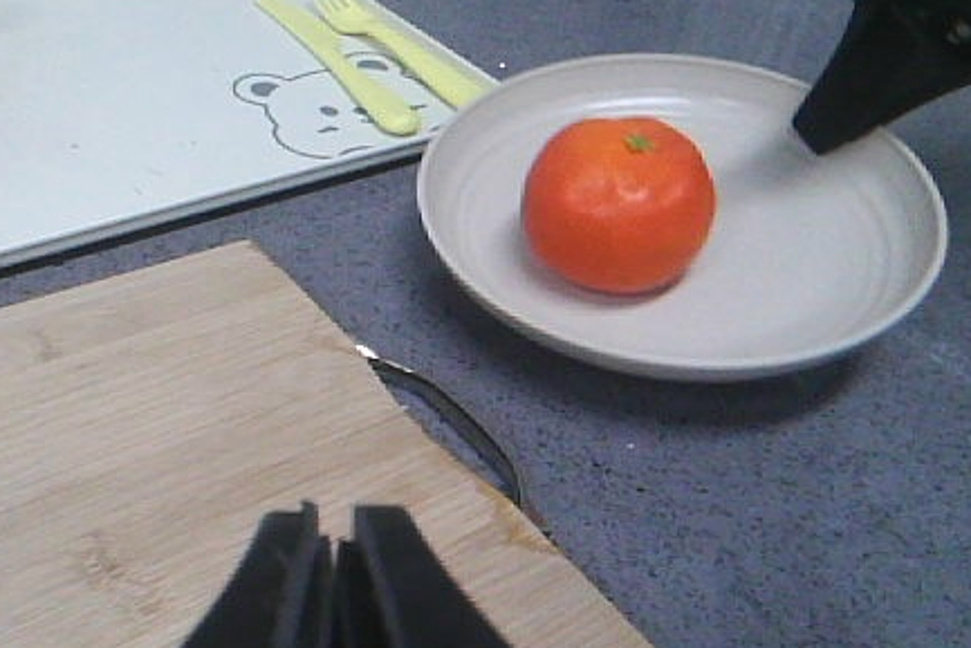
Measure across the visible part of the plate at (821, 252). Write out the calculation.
Physical size: about 19.4 cm
Edges: (422, 217), (945, 217)
Size in the image = 945 - 422 = 523 px
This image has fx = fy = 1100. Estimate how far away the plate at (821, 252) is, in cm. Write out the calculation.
Distance from the camera = focal length * physical size / size in the image = 1100 * 19.4 / 523 = 40.8 cm
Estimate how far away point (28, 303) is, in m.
0.398
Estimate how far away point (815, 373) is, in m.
0.433
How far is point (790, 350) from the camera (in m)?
0.396
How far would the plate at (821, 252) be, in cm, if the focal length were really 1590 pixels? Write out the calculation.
Distance from the camera = focal length * physical size / size in the image = 1590 * 19.4 / 523 = 59.0 cm
